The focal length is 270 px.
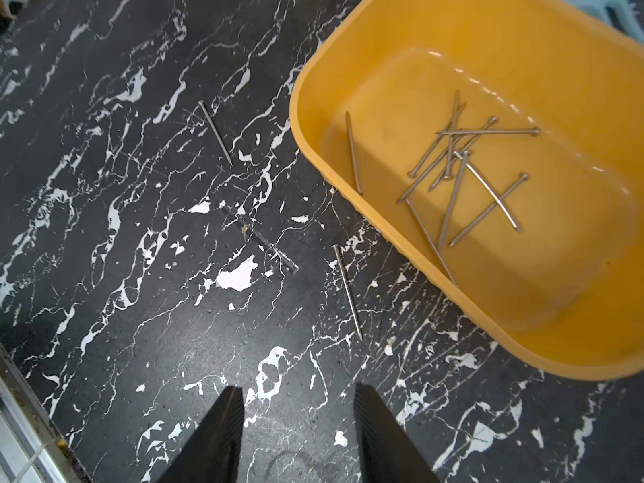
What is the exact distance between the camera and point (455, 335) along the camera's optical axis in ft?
0.703

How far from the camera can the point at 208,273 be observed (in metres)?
0.244

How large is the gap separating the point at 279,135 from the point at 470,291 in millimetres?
205

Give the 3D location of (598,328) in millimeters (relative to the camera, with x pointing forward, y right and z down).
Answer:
(174, 161, 48)

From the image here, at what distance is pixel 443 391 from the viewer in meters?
0.209

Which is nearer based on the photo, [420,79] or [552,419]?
[552,419]

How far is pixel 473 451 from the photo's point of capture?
0.201 m

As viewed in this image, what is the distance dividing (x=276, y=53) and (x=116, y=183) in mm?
211

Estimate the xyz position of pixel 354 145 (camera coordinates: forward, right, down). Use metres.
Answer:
(0.243, 0.028, -0.079)

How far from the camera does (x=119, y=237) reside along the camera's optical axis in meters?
0.261

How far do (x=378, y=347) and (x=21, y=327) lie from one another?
0.364m

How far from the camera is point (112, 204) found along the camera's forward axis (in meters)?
0.269

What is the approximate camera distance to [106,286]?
10.02 inches

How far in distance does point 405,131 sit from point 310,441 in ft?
0.819

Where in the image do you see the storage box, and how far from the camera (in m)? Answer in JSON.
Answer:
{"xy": [614, 84], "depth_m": 0.182}

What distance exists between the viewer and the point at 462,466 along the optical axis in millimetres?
201

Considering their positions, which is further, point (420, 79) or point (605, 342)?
point (420, 79)
